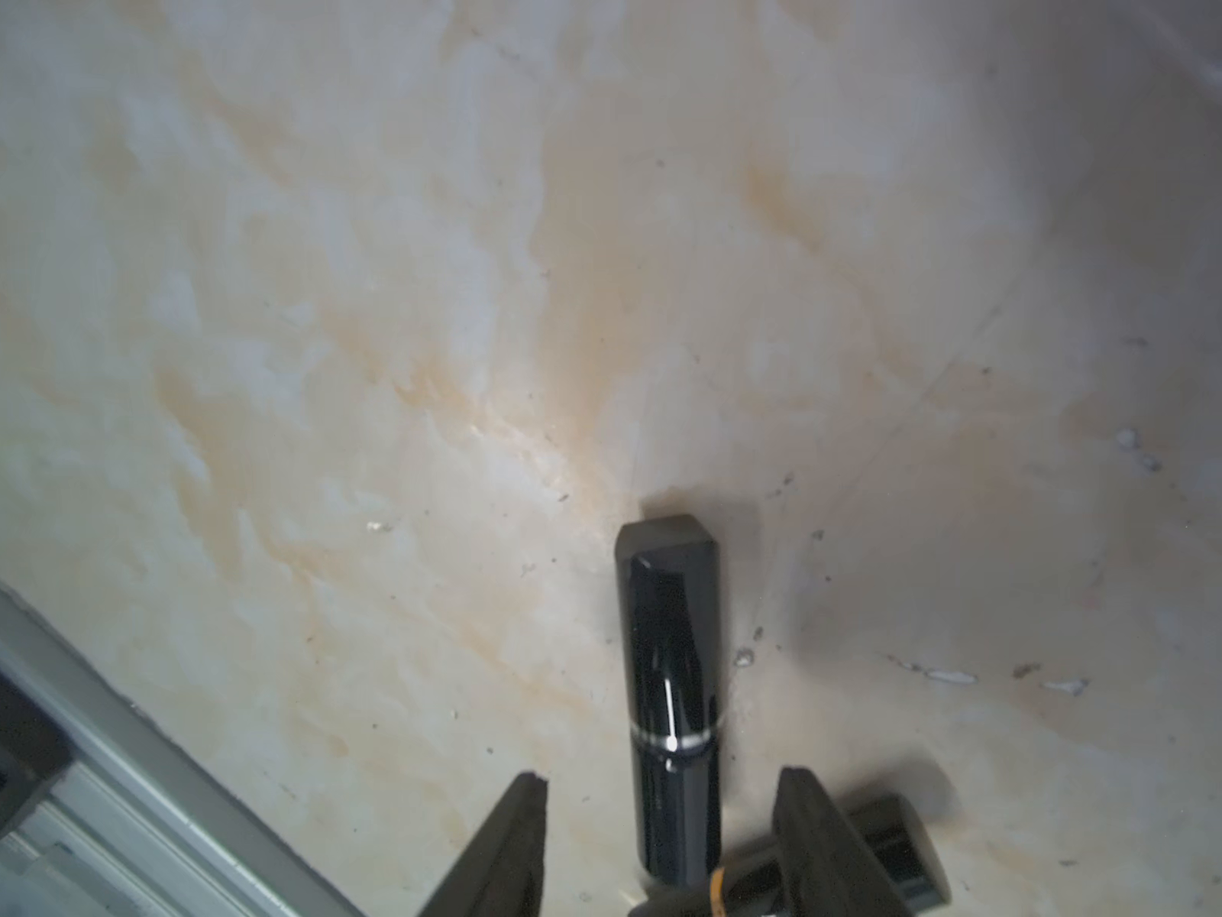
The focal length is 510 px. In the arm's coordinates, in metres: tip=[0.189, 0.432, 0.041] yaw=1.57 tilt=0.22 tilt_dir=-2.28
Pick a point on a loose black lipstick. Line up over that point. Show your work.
Loose black lipstick: pixel (672, 691)
Going straight down, the gripper lands at: (668, 751)
Offset right in the picture ≈ 0.001 m
Offset up in the picture ≈ 0.013 m
Picture right, in the arm's axes = (cos(yaw), sin(yaw)) = (cos(1.57), sin(1.57)) = (0.001, 1.000)
Picture up, in the arm's axes = (-sin(yaw), cos(yaw)) = (-1.000, 0.001)
Move = offset right × picture right + offset up × picture up = 0.001 × (0.001, 1.000) + 0.013 × (-1.000, 0.001) = (-0.013, 0.001) m
Goal = tip + move = (0.189, 0.432) + (-0.013, 0.001) = (0.176, 0.433) m
Length of the move = √((-0.013)² + 0.001²) = 0.013 m
Lined up already (within 0.02 m)? 0.013 < 0.02, so yes
